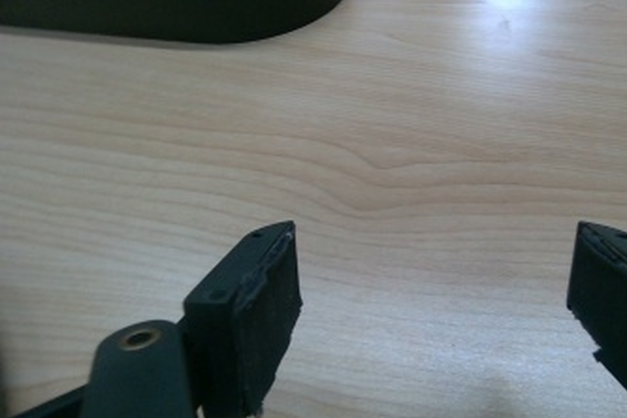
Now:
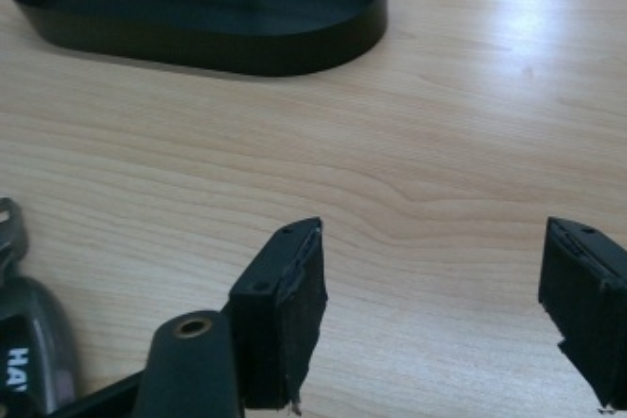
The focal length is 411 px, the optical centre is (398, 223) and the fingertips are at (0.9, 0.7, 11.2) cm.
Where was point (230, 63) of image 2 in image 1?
[176, 30]
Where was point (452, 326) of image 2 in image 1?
[426, 303]
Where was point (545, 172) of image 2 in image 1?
[524, 129]
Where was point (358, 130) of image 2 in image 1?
[319, 96]
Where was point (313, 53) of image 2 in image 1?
[271, 15]
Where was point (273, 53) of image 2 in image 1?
[223, 16]
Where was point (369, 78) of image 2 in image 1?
[332, 39]
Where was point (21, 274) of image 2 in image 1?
out of view
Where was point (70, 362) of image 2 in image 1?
out of view
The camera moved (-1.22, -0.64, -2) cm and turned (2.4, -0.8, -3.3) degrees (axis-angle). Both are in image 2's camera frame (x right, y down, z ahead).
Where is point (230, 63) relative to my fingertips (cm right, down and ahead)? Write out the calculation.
Same point in image 1: (176, 30)
Lens distortion: small
Corrected for the turn = (176, 30) rotated by (-2.4, 0.8, 3.3) degrees = (198, 40)
Disparity in x = 198 - 230 = -32 px
Pixels from centre = 198 - 398 = -200 px
Depth = (focal length * move right - pixels from centre * move ahead) / disparity = (411 * (-1.22) - (-200) * (-2)) / (-32) = (-501.42 - 400) / (-32) = -901.42 / (-32) = 28.2 cm
Right of the camera = (x - centre x) * depth / focal length = (230 - 398) * 28.2 / 411 = -11.5 cm
Down from the camera = (y - centre y) * depth / focal length = (63 - 223) * 28.2 / 411 = -11.0 cm
Offset = (right, down, depth) - fingertips = (-11.5, -11.0, 28.2) - (0.9, 0.7, 11.2) = (-12.4, -11.7, 17.0) cm
Between the fingers? no
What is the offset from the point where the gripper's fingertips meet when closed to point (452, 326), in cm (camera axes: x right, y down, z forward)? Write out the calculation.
Same point in image 1: (426, 303)
Lens distortion: small
Corrected for the turn = (426, 303) rotated by (-2.4, 0.8, 3.3) degrees = (427, 323)
Disparity in x = 427 - 452 = -25 px
Pixels from centre = 427 - 398 = 29 px
Depth = (focal length * move right - pixels from centre * move ahead) / disparity = (411 * (-1.22) - 29 * (-2)) / (-25) = (-501.42 - (-58)) / (-25) = -443.42 / (-25) = 17.7 cm
Right of the camera = (x - centre x) * depth / focal length = (452 - 398) * 17.7 / 411 = 2.3 cm
Down from the camera = (y - centre y) * depth / focal length = (326 - 223) * 17.7 / 411 = 4.4 cm
Offset = (right, down, depth) - fingertips = (2.3, 4.4, 17.7) - (0.9, 0.7, 11.2) = (1.4, 3.7, 6.5) cm
Between the fingers? no
